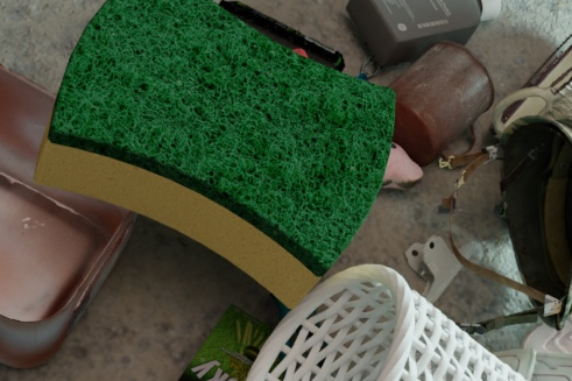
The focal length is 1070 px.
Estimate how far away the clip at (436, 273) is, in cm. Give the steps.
Edges: (413, 243), (440, 297)
Physical size ≈ 6.0 cm
Size in pixels = √((440 − 413)² + (297 − 243)²) = 60 px
Distance from the camera = focal length × physical size / size in pixels = 1070 × 6.0 / 60 = 107.0 cm
